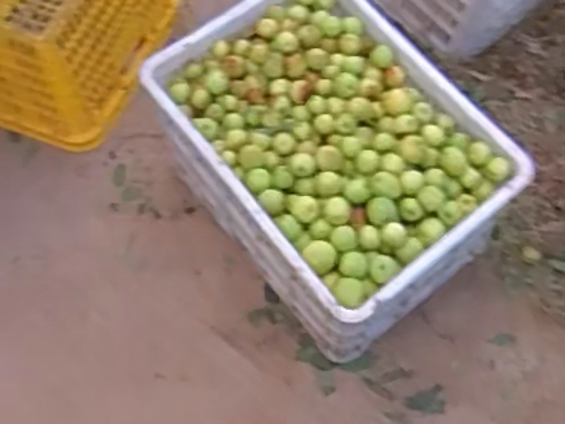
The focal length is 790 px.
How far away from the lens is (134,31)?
1.404 m

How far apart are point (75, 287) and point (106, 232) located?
0.101 m

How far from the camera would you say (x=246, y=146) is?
109.0 cm

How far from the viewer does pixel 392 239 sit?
3.363ft

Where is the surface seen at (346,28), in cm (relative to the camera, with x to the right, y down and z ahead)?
(9.8, -27.9, 117.9)

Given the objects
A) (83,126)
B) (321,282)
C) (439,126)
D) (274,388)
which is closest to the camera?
(321,282)

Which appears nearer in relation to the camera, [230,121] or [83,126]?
[230,121]

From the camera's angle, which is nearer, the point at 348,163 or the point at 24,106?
the point at 348,163

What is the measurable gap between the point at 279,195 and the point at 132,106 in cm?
48.8

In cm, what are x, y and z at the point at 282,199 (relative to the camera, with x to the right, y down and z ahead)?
(0.1, -1.8, 106.4)

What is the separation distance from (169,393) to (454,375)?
0.440m

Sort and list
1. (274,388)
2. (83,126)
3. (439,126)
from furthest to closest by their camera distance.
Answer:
1. (83,126)
2. (274,388)
3. (439,126)

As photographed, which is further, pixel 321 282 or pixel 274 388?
pixel 274 388

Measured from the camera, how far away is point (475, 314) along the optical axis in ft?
4.160

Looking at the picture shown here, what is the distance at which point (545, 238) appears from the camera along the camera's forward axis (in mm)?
1322

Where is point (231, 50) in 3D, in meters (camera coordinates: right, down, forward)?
(-0.075, -0.242, 1.168)

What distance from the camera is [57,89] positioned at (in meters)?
1.276

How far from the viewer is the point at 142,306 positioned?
130.2 centimetres

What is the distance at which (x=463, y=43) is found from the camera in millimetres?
1475

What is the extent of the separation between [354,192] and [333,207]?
3.6cm

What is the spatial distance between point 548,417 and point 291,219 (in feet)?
1.734

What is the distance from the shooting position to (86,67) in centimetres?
131.3

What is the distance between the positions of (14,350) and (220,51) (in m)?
0.562
